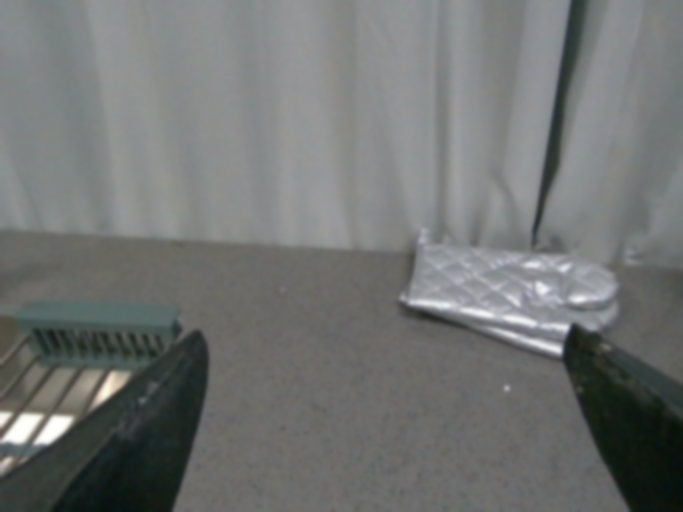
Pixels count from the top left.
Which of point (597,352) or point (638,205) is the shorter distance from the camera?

Point (597,352)

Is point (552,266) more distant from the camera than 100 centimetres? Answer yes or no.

No

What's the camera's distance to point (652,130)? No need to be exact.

55 centimetres

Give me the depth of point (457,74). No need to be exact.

52 centimetres

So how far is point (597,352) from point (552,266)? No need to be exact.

53 centimetres

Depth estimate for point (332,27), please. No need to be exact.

51 centimetres

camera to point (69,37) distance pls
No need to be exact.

53 centimetres

